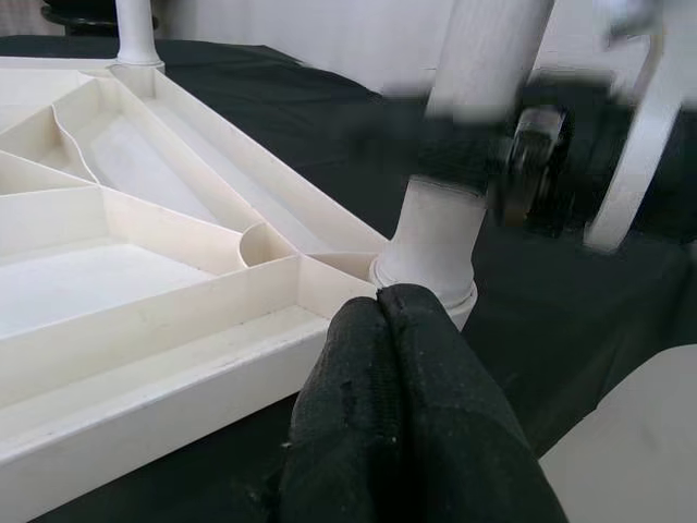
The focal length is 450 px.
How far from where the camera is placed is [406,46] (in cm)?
65.6

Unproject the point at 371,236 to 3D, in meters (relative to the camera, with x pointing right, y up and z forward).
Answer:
(0.011, 0.013, 0.260)

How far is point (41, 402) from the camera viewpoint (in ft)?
0.542

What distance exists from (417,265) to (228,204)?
5.93 inches

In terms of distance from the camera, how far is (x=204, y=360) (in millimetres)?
198

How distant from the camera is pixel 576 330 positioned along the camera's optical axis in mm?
273

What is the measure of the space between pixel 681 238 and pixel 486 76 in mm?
86

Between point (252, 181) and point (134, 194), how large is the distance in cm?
8.7

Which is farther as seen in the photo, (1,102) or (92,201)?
(1,102)

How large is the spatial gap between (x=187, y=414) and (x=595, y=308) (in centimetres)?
26.4

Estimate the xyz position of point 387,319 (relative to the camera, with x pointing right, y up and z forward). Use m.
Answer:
(0.007, -0.012, 0.084)

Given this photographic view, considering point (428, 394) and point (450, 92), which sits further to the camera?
point (450, 92)

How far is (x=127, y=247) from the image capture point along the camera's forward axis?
0.861ft

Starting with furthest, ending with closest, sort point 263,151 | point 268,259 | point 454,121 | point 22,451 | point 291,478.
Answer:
point 263,151 → point 268,259 → point 454,121 → point 22,451 → point 291,478

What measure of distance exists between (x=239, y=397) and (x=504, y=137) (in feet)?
0.444

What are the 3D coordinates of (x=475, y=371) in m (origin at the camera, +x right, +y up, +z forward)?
(0.019, -0.017, 0.068)

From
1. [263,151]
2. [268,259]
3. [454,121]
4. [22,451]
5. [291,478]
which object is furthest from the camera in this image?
[263,151]

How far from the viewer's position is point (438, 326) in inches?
3.03

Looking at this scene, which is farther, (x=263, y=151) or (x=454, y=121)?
(x=263, y=151)

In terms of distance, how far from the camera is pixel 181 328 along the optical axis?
0.199 m

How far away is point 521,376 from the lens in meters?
0.234

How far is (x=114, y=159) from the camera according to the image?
35.5cm

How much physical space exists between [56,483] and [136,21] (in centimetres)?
50.1
